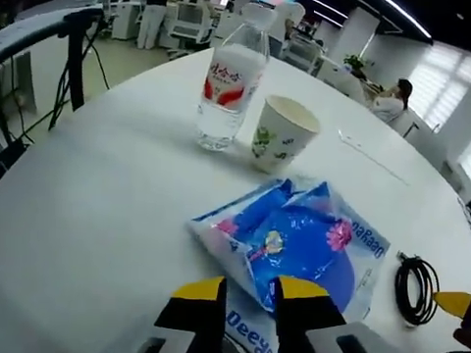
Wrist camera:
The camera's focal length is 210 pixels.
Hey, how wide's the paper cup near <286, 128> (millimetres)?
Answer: Looks like 60mm.
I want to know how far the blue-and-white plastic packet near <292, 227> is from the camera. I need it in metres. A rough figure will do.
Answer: 0.18m, roughly.
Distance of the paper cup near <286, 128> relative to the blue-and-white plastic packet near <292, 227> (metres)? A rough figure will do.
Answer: Just about 0.10m.
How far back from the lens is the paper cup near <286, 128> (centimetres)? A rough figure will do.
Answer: The depth is 21cm.
